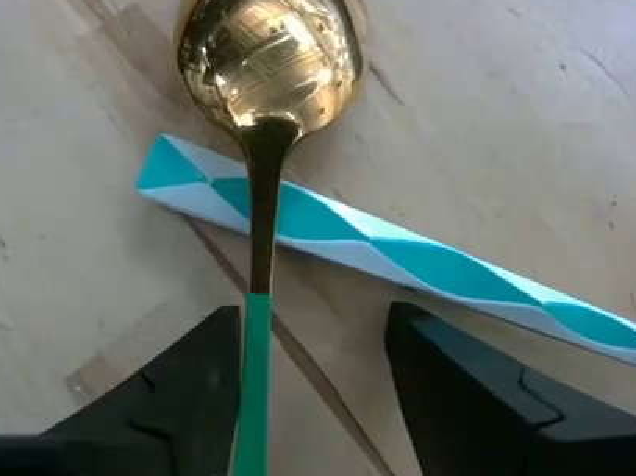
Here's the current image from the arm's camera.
How far is the teal-and-white handle at pixel (436, 273) from me, looking through this camera in mm?
103 mm.
Measure how far the teal-and-white handle at pixel (436, 273) and the gold spoon at pixel (267, 47) are from each other. (Unit: mm)
56 mm.
How far away does the gold spoon at pixel (267, 47) sit from the point where this was shot in mm?
103 mm.
How far does the camera sit from point (563, 227) in mm?
117 mm.
Is the green handle at pixel (252, 390) less than 250 mm away from where the picture was taken? (yes/no)
Yes.
Distance of point (466, 102) from the lens in mm?
121 mm.
